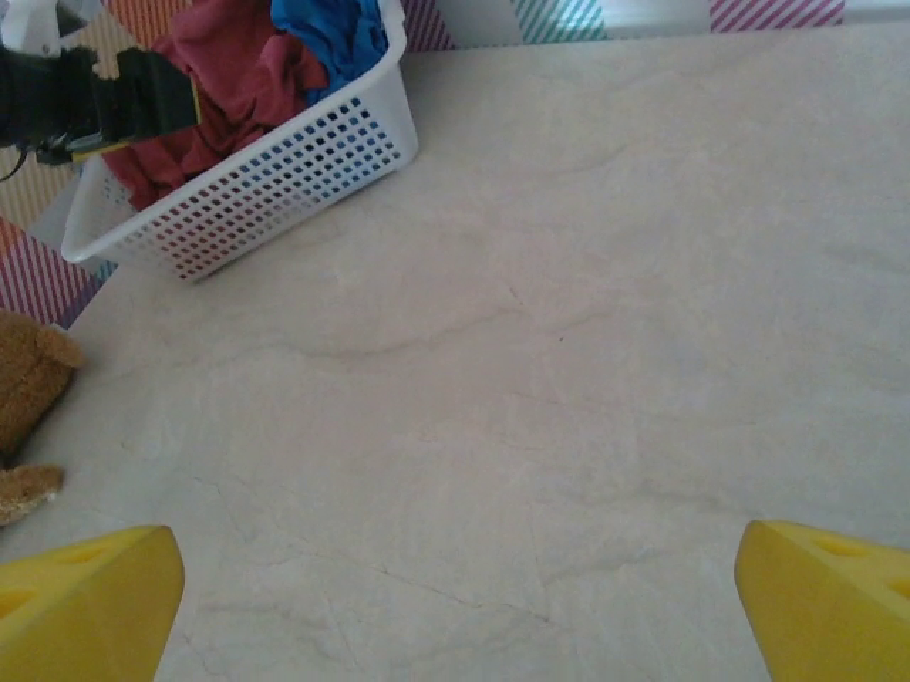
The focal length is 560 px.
To reach the basket at [351, 138], the hand has to go left.
To be level with the basket at [351, 138], the gripper must still advance four hundred one millimetres.
